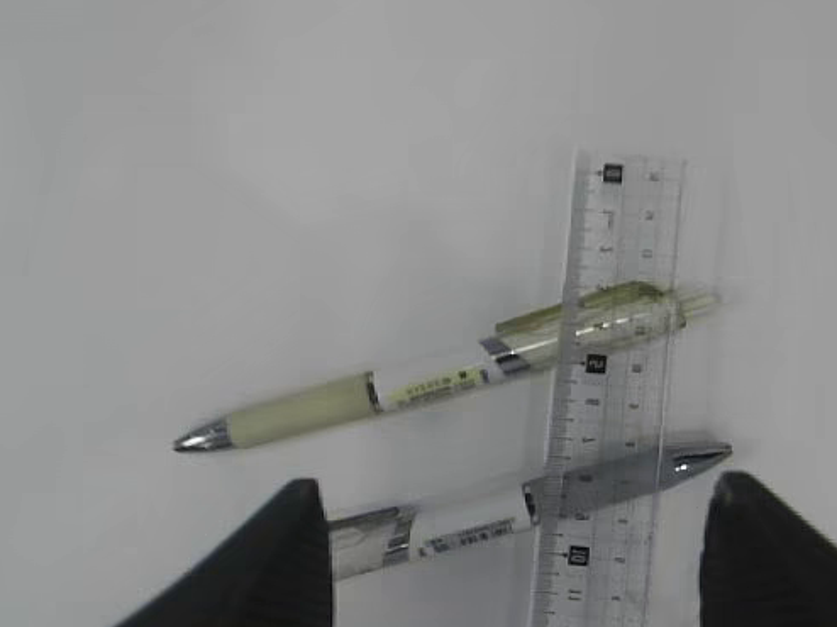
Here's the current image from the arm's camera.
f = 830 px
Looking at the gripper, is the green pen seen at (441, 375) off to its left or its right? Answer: left
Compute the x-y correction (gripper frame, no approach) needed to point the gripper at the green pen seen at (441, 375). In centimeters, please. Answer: 1.7 left, 3.0 down
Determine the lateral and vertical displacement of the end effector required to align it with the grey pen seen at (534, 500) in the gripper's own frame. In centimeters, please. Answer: 0.7 right, 6.1 down
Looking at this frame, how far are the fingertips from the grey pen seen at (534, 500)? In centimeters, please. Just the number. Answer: 10.3
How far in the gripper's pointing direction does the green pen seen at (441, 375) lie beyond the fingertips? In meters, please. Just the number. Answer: 0.096
